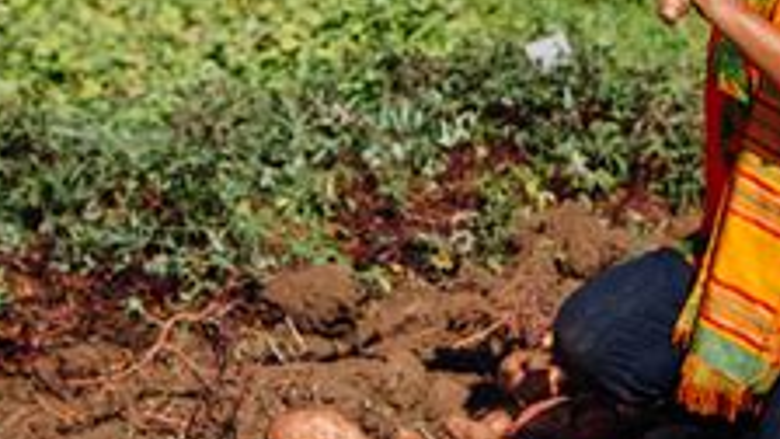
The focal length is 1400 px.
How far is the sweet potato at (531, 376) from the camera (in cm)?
266.6
